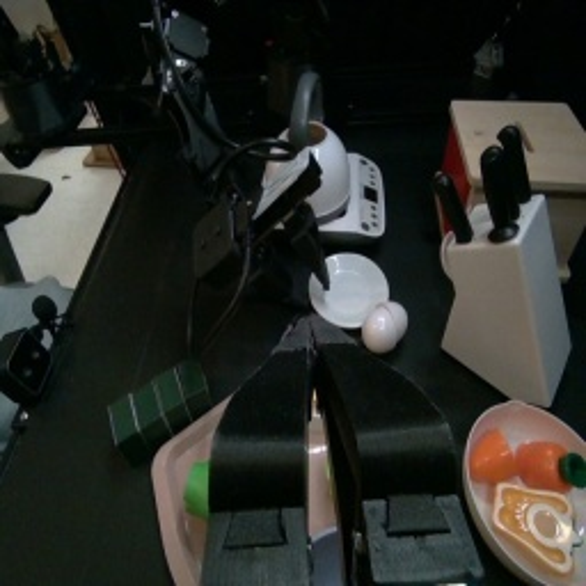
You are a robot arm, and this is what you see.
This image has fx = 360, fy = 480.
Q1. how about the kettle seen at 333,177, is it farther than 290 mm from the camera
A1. yes

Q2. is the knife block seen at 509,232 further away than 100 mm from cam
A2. yes

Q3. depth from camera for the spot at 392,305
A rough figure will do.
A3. 390 mm

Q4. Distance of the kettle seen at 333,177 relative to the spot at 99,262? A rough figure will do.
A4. 348 mm

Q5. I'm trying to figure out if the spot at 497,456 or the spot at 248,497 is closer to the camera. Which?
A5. the spot at 248,497

